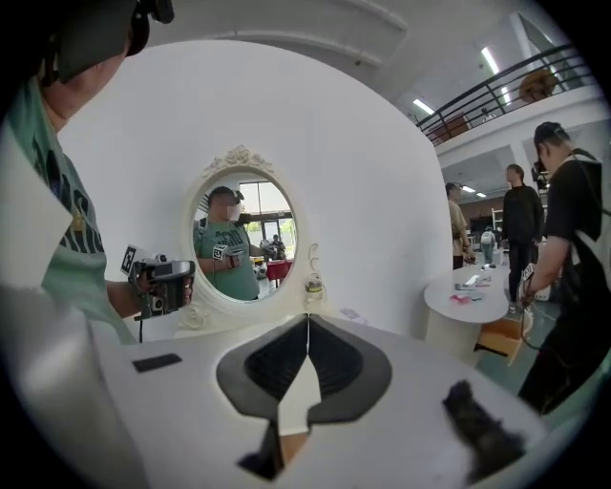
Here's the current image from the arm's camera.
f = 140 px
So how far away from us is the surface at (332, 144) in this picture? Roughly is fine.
~26 inches
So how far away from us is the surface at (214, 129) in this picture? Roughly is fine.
~20 inches
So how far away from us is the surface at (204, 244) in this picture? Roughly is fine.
~21 inches
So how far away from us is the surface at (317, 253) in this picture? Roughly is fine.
~25 inches
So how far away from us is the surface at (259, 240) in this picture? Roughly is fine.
~24 inches
